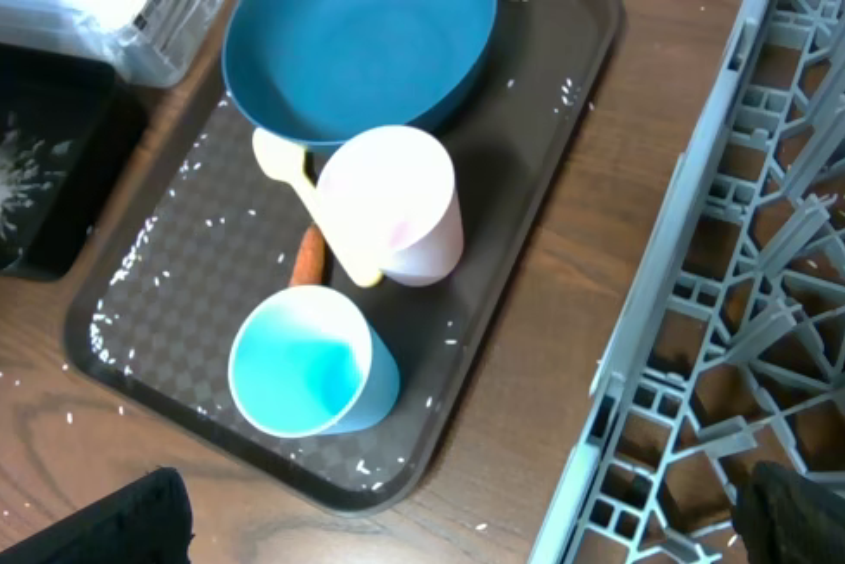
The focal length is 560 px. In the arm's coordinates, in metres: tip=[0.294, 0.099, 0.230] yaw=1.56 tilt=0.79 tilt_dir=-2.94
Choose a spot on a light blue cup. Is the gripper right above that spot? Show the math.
Light blue cup: at (311, 360)
Going straight down, the gripper lands at: (544, 511)
Error right in the image ≈ -0.133 m
Error up in the image ≈ 0.086 m
Image right, in the arm's axes = (cos(yaw), sin(yaw)) = (cos(1.56), sin(1.56)) = (0.011, 1.000)
Image up, in the arm's axes = (-sin(yaw), cos(yaw)) = (-1.000, 0.011)
Move = error right × image right + error up × image up = -0.133 × (0.011, 1.000) + 0.086 × (-1.000, 0.011) = (-0.087, -0.132) m
New position = tip + move = (0.294, 0.099) + (-0.087, -0.132) = (0.207, -0.033) m
Length of the move = √((-0.087)² + (-0.132)²) = 0.158 m
Lined up (within 0.02 m)? 0.158 ≥ 0.02, so no
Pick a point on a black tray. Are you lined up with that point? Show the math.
Black tray: at (227, 218)
Going straight down, the gripper lands at: (544, 511)
Error right in the image ≈ -0.224 m
Error up in the image ≈ 0.204 m
Image right, in the arm's axes = (cos(yaw), sin(yaw)) = (cos(1.56), sin(1.56)) = (0.011, 1.000)
Image up, in the arm's axes = (-sin(yaw), cos(yaw)) = (-1.000, 0.011)
Move = error right × image right + error up × image up = -0.224 × (0.011, 1.000) + 0.204 × (-1.000, 0.011) = (-0.206, -0.222) m
New position = tip + move = (0.294, 0.099) + (-0.206, -0.222) = (0.088, -0.123) m
Length of the move = √((-0.206)² + (-0.222)²) = 0.303 m
Lined up (within 0.02 m)? 0.303 ≥ 0.02, so no
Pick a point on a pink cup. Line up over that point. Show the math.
Pink cup: at (387, 173)
Going straight down, the gripper lands at: (544, 511)
Error right in the image ≈ -0.078 m
Error up in the image ≈ 0.187 m
Image right, in the arm's axes = (cos(yaw), sin(yaw)) = (cos(1.56), sin(1.56)) = (0.011, 1.000)
Image up, in the arm's axes = (-sin(yaw), cos(yaw)) = (-1.000, 0.011)
Move = error right × image right + error up × image up = -0.078 × (0.011, 1.000) + 0.187 × (-1.000, 0.011) = (-0.188, -0.076) m
New position = tip + move = (0.294, 0.099) + (-0.188, -0.076) = (0.106, 0.023) m
Length of the move = √((-0.188)² + (-0.076)²) = 0.203 m
Already lined up (within 0.02 m)? 0.203 ≥ 0.02, so no
